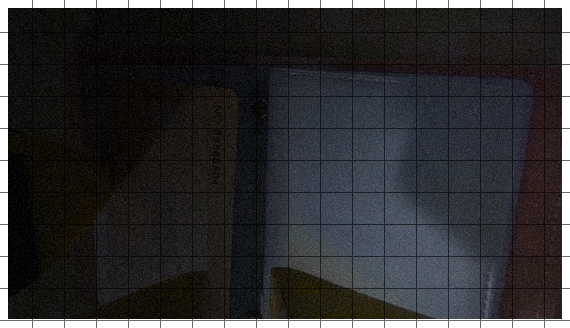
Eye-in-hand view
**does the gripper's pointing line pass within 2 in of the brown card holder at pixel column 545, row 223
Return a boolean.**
False

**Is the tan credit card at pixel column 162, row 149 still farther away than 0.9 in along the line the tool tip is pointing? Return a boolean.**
True

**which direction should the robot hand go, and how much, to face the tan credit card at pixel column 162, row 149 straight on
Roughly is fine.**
Left by 1 in / up by 0 in

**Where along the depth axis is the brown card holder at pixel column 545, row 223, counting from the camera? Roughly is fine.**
4 in

